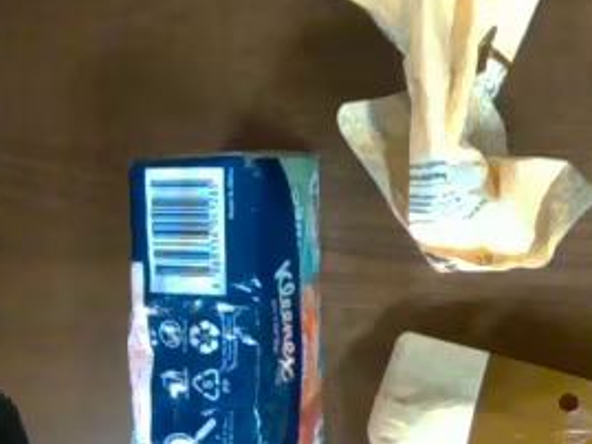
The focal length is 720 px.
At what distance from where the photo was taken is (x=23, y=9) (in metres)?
0.371

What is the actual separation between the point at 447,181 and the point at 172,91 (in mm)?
160

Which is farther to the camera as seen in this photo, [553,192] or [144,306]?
[144,306]

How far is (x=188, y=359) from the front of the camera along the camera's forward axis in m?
0.273

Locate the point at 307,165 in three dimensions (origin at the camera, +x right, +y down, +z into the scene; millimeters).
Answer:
(6, -24, 309)

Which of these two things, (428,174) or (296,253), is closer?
(428,174)

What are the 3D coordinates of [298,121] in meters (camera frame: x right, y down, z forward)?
(0.002, -0.046, 0.328)

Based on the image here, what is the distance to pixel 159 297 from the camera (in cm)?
27.4

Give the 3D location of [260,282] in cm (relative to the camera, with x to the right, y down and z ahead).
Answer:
(-1.2, 2.1, 26.4)

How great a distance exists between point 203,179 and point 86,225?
126mm

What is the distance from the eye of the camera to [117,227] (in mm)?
362

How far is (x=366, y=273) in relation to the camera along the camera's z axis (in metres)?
0.322

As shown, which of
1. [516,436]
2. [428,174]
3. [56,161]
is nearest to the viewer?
[428,174]

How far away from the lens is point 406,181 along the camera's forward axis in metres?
0.254

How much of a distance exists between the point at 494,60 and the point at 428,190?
8.3cm

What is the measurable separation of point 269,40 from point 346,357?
0.487 ft

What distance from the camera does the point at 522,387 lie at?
10.55 inches

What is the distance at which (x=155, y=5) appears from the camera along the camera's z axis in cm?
34.7

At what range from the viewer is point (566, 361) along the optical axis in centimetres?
29.6

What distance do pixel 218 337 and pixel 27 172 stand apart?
0.164 meters

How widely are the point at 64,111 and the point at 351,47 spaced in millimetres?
146

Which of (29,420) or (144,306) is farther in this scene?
(29,420)

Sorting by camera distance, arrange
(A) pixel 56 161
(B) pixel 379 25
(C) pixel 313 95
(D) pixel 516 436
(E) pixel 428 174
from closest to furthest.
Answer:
(E) pixel 428 174, (D) pixel 516 436, (B) pixel 379 25, (C) pixel 313 95, (A) pixel 56 161
